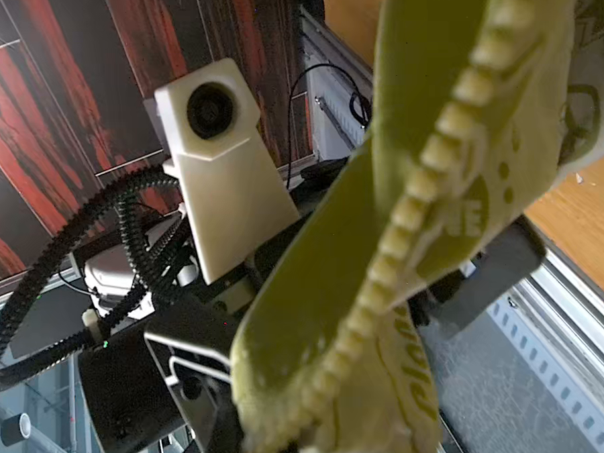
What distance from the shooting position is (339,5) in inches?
20.56

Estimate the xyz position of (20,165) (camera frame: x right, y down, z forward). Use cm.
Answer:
(-41.3, -8.3, 60.7)

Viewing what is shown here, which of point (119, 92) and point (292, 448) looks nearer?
point (292, 448)

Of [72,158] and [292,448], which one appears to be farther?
[72,158]

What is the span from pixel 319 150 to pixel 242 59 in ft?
0.729

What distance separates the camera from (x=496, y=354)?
0.494m

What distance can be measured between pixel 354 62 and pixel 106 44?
325 mm

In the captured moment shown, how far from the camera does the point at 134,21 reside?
54.3 centimetres

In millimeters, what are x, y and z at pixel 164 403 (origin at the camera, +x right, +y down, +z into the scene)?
(-68, 79, 224)

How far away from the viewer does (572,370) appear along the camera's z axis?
0.393m

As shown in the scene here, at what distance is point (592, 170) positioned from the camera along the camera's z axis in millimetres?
299

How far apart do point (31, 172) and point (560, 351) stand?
665mm

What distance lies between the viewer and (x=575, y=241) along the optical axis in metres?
0.338

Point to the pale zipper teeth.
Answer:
(496, 43)

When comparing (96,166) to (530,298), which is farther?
(96,166)

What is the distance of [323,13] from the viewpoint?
600 millimetres

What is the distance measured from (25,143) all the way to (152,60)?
0.708 feet

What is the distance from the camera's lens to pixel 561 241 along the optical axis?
0.351 m
